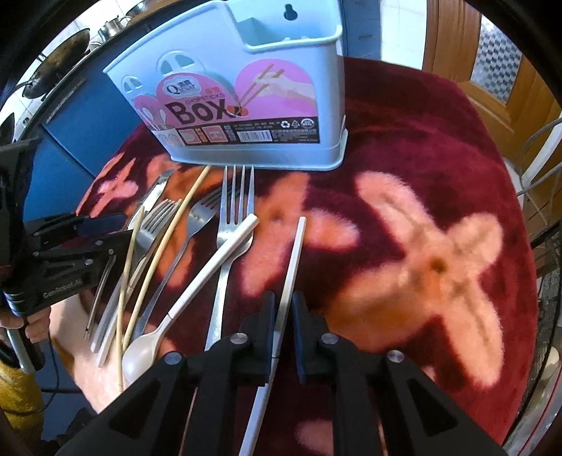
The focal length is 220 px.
In this image, the depth of the point at column 283, row 119 is roughly 126 mm.
In this image, the depth of the point at column 293, row 225 is roughly 142 mm.
In this image, the depth of the point at column 443, row 339 is roughly 91 mm.
In this image, the depth of the point at column 229, row 218 is roughly 150 mm.
In this image, the depth of the point at column 381, row 101 is roughly 192 mm.
In this image, the depth of the point at column 382, row 127 is roughly 174 mm.
Looking through the camera, the point at column 312, row 209 is about 144 mm away.
The point at column 293, row 225 lies at a distance from the point at column 283, row 119 of about 73 mm.
